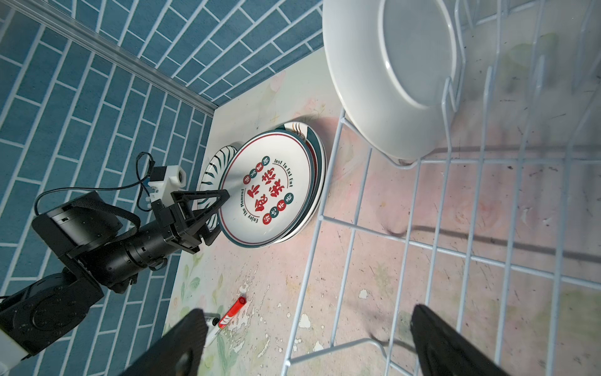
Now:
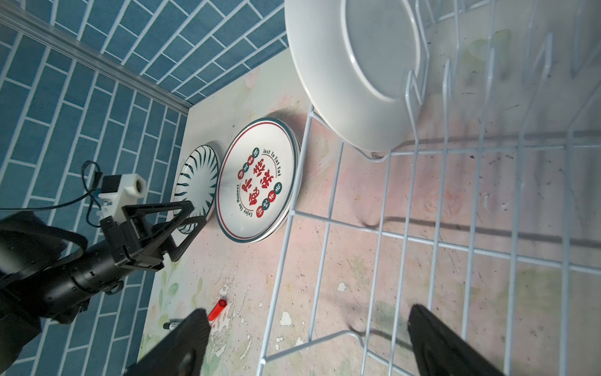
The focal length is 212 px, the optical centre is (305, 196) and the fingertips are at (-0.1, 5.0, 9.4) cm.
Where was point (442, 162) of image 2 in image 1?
[477, 172]
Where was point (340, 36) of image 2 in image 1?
[376, 39]
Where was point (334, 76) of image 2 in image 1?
[368, 82]
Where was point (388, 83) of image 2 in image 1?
[422, 89]
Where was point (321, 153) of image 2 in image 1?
[345, 157]
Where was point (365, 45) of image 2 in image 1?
[399, 50]
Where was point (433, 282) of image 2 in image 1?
[463, 296]
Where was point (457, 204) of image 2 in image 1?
[492, 216]
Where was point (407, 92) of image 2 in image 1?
[443, 100]
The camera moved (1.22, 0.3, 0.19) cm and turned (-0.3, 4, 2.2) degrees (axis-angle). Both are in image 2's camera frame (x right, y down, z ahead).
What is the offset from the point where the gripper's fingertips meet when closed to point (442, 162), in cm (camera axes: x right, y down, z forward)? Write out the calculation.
In image 1: (477, 172)
Lens distortion: small
With the camera's turn undone = (477, 172) rotated by (0.3, -4, -2.2) degrees = (453, 166)
Disparity in x = 453 - 442 = 11 px
Pixels from centre = 453 - 305 = 148 px
Depth = (focal length * move right - pixels from centre * move ahead) / disparity = (212 * 1.22 - 148 * 0.19) / 11 = (258.64 - 28.12) / 11 = 230.52 / 11 = 21.0 cm
Right of the camera: about 13.6 cm
Down from the camera: about -3.2 cm
From the fingertips = (right, down, depth) - fingertips = (13.6, -3.2, 21.0) - (-0.1, 5.0, 9.4) = (13.7, -8.2, 11.6) cm
Would closing now pinch that exact spot? no
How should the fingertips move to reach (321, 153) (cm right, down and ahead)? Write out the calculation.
In image 1: (345, 157)
Lens distortion: small
With the camera's turn undone = (345, 157) rotated by (0.3, -4, -2.2) degrees = (328, 155)
Disparity in x = 328 - 321 = 7 px, too small to triangulate
Depth by eye: about 32.2 cm
Right of the camera: about 2.4 cm
Down from the camera: about -6.2 cm
From the fingertips = (right, down, depth) - fingertips = (2.4, -6.2, 32.2) - (-0.1, 5.0, 9.4) = (2.5, -11.2, 22.8) cm
Would closing now pinch that exact spot? no
